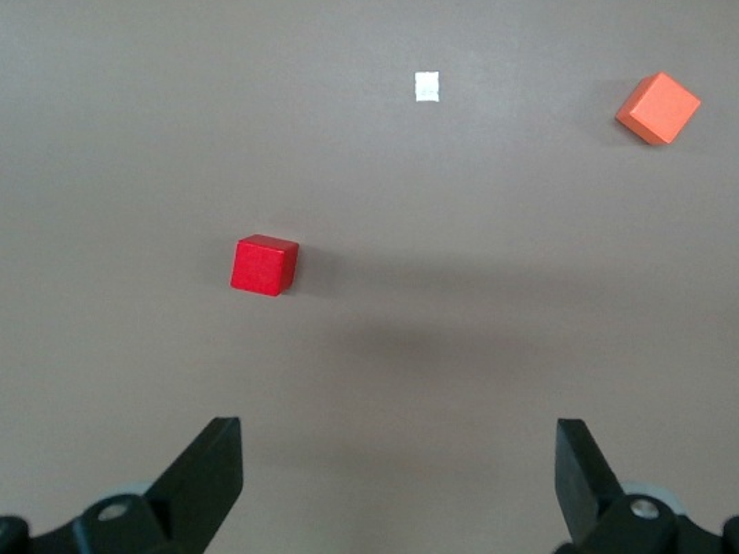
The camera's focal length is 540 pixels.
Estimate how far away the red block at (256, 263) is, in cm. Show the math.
Physical size ≈ 6.4 cm
Opposite edges: (233, 259), (295, 271)
Size in pixels = sqrt((295 - 233)^2 + (271 - 259)^2) = 63 px
Depth = focal length * physical size / size in pixels = 540 * 6.4 / 63 = 54.9 cm
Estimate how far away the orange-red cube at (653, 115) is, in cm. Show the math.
Physical size ≈ 5.9 cm
Opposite edges: (638, 136), (678, 83)
Size in pixels = sqrt((678 - 638)^2 + (136 - 83)^2) = 66 px
Depth = focal length * physical size / size in pixels = 540 * 5.9 / 66 = 48.3 cm
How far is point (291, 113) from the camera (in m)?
0.56
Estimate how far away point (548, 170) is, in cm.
55.9
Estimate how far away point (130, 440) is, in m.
0.62
